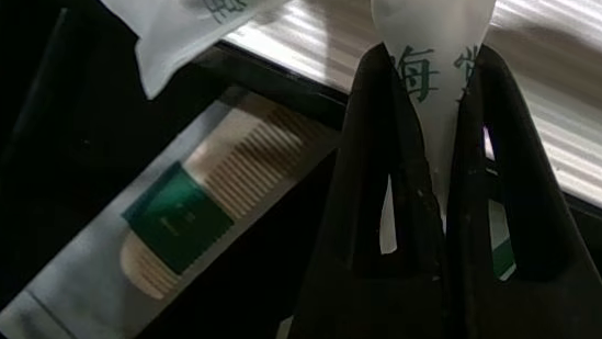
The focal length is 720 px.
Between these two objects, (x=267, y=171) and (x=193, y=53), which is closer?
(x=193, y=53)

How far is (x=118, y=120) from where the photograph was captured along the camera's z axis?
249mm

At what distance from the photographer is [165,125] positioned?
24.6 cm

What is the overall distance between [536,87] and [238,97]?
100mm

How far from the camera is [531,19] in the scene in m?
0.176

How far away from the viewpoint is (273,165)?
0.240m

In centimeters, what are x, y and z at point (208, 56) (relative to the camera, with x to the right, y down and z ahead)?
(-2.4, -3.0, 18.6)

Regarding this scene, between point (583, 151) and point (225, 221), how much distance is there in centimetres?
12.1

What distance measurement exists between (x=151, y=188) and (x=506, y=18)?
5.22 inches

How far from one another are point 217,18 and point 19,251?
138 mm

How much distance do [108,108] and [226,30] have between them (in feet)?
0.295

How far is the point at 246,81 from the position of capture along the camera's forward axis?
0.186 meters

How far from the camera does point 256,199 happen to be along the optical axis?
0.800 feet

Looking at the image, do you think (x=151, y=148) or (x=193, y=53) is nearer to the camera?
(x=193, y=53)

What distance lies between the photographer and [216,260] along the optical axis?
25.2 centimetres

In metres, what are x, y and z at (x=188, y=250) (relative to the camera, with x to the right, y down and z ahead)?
(-0.038, 0.027, 0.250)

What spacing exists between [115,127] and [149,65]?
7.8 centimetres

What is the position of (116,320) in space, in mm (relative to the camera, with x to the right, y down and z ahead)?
(-63, 52, 261)

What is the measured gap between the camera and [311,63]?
18.4 cm

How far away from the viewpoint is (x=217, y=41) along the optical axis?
0.574 feet
